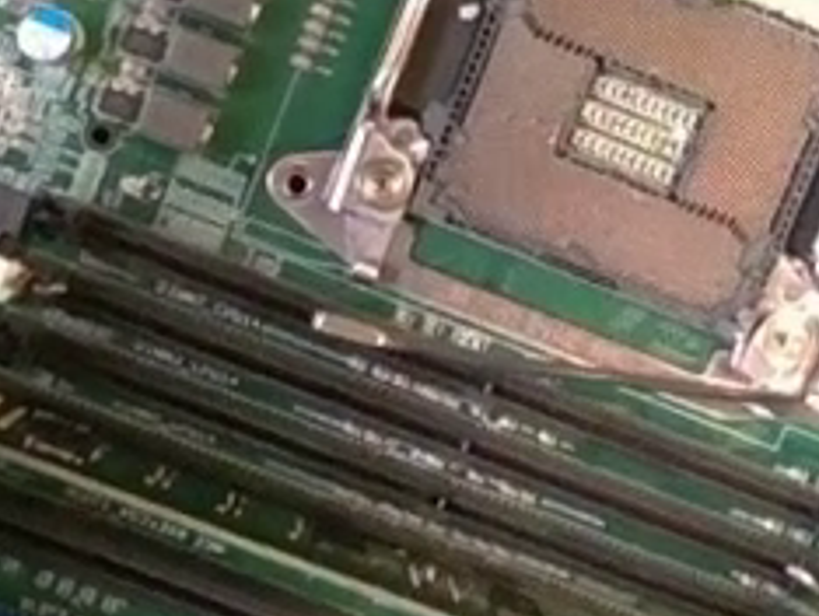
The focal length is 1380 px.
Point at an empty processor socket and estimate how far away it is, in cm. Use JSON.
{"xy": [621, 134], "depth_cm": 22.1}
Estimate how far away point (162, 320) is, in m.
0.218
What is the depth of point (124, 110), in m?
0.219
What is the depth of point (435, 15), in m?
0.218
